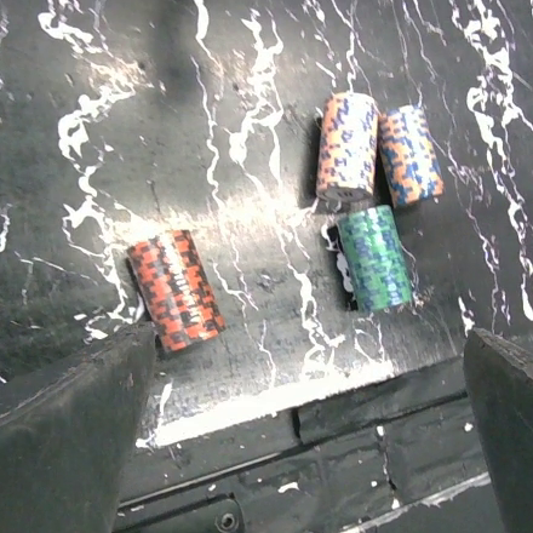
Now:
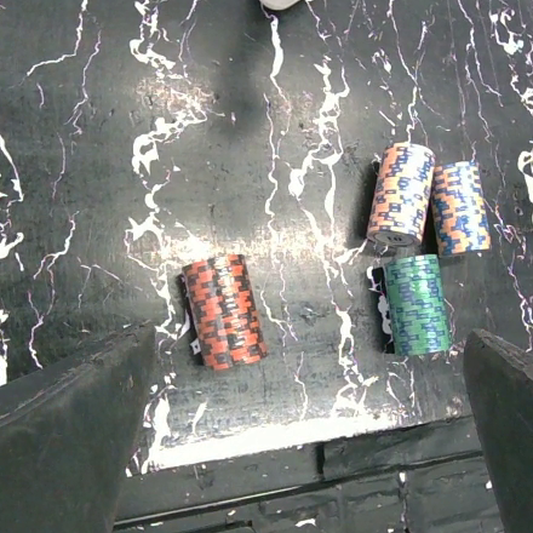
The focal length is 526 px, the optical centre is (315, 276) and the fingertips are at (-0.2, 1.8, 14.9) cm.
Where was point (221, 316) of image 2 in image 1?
[172, 295]
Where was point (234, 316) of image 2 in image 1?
[185, 293]
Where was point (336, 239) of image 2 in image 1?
[285, 201]
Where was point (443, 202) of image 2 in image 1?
[392, 151]
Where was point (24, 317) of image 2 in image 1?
out of view
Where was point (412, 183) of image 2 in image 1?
[356, 135]
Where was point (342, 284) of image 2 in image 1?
[297, 246]
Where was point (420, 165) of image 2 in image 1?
[363, 115]
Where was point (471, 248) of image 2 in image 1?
[425, 195]
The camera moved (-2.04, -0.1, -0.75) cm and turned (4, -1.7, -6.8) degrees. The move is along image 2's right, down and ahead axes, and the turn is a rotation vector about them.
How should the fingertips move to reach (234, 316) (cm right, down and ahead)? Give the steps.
Match in image 1: (185, 293)
Lens distortion: small
With the camera's turn undone = (185, 293) rotated by (-4, 1.7, 6.8) degrees = (198, 315)
Parallax in x = 198 - 234 = -36 px
Pixels from centre = 198 - 315 = -117 px
Depth = (focal length * move right - pixels from centre * move ahead) / parallax = (526 * (-2.04) - (-117) * (-0.75)) / (-36) = (-1073.04 - 87.75) / (-36) = -1160.79 / (-36) = 32.2 cm
Right of the camera = (x - centre x) * depth / focal length = (234 - 315) * 32.2 / 526 = -5.0 cm
Down from the camera = (y - centre y) * depth / focal length = (316 - 276) * 32.2 / 526 = 2.4 cm
From the fingertips = (right, down, depth) - fingertips = (-5.0, 2.4, 32.2) - (-0.2, 1.8, 14.9) = (-4.8, 0.6, 17.3) cm
Would closing now pinch that exact spot? no
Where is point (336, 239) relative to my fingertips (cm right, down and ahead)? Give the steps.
Match in image 1: (285, 201)
Lens distortion: small
With the camera's turn undone = (285, 201) rotated by (-4, 1.7, 6.8) degrees = (308, 236)
Parallax in x = 308 - 336 = -28 px
Pixels from centre = 308 - 315 = -7 px
Depth = (focal length * move right - pixels from centre * move ahead) / parallax = (526 * (-2.04) - (-7) * (-0.75)) / (-28) = (-1073.04 - 5.25) / (-28) = -1078.29 / (-28) = 38.5 cm
Right of the camera = (x - centre x) * depth / focal length = (336 - 315) * 38.5 / 526 = 1.5 cm
Down from the camera = (y - centre y) * depth / focal length = (239 - 276) * 38.5 / 526 = -2.7 cm
From the fingertips = (right, down, depth) - fingertips = (1.5, -2.7, 38.5) - (-0.2, 1.8, 14.9) = (1.7, -4.5, 23.6) cm
Would closing now pinch that exact spot? no
